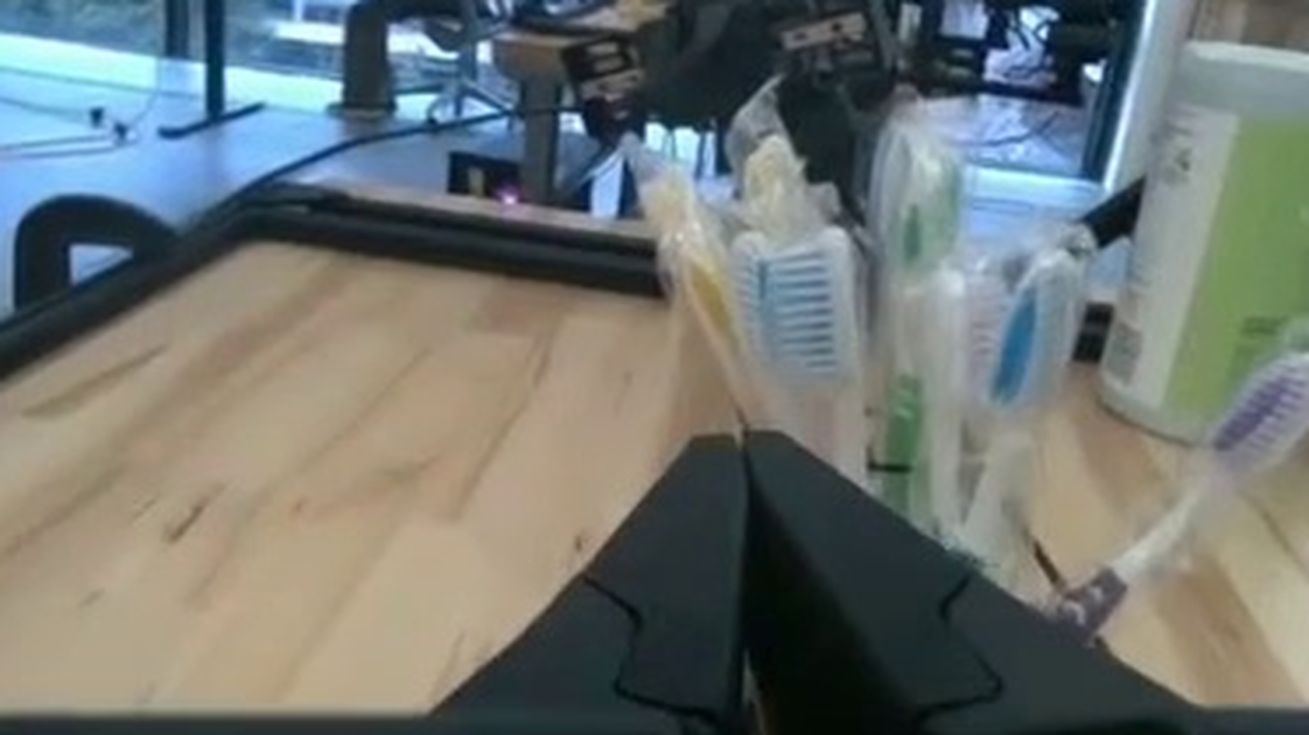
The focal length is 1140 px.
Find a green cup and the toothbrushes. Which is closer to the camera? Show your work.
Green cup: at (1233, 239), depth ≈ 57.2 cm
Toothbrushes: at (806, 309), depth ≈ 22.7 cm
Depths: 22.7 < 57.2
Closer: toothbrushes
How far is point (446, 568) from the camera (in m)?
0.443
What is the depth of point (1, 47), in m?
5.077
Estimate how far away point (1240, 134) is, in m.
0.559
